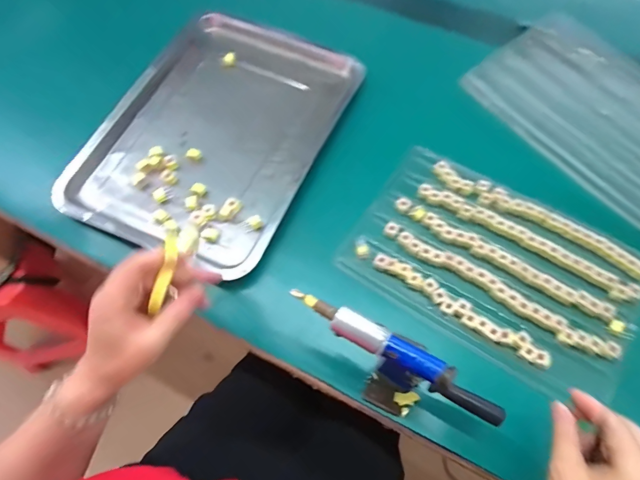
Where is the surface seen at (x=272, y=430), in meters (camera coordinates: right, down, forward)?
(-0.063, 0.251, 0.481)

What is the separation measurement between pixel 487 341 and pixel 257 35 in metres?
0.541

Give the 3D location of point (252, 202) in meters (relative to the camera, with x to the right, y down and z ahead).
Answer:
(-0.088, -0.048, 0.495)

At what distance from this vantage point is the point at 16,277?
2.551 feet

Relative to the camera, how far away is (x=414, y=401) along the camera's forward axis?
38.2cm

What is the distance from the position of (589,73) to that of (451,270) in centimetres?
36.6

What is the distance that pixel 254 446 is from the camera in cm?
47.0

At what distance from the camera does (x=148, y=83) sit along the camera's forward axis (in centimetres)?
56.8

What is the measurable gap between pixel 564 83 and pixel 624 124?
0.328 feet

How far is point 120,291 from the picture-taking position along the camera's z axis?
11.70 inches

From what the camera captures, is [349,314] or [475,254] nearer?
[349,314]

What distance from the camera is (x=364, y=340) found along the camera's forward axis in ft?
0.988

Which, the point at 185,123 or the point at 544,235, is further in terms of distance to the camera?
the point at 185,123

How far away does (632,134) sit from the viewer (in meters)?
0.519

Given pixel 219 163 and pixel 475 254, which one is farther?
pixel 219 163

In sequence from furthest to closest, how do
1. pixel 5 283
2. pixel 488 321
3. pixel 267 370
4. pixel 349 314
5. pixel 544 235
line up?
1. pixel 5 283
2. pixel 267 370
3. pixel 544 235
4. pixel 488 321
5. pixel 349 314

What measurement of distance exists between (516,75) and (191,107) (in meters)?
0.488

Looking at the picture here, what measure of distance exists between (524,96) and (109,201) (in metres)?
0.618

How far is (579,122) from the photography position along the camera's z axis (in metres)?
0.553

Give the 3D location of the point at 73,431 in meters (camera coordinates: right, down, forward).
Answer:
(-0.212, 0.166, 0.319)

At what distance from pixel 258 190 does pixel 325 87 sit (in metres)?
0.196

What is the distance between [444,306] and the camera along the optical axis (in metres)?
0.412

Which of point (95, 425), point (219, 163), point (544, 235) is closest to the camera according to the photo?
point (95, 425)
